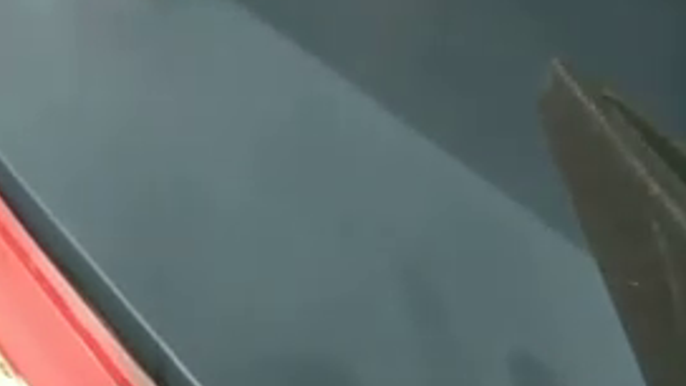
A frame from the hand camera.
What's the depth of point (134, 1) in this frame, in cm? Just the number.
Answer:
30.4
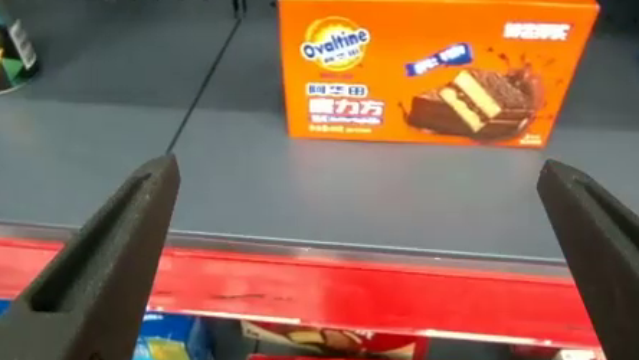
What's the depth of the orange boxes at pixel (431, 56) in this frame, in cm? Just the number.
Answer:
26.6
